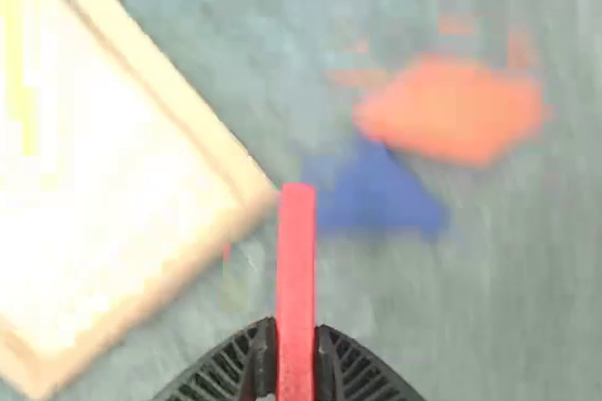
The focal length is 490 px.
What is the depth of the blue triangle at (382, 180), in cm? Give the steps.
Real size ≈ 3.3 cm
Endpoints: (380, 232), (384, 146)
Apparent size = sqrt((384 - 380)^2 + (232 - 146)^2) = 86 px
Distance = focal length * real size / apparent size = 490 * 3.3 / 86 = 18.8 cm
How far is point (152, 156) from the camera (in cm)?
17.3
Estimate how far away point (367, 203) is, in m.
0.190
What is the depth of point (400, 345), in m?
0.210
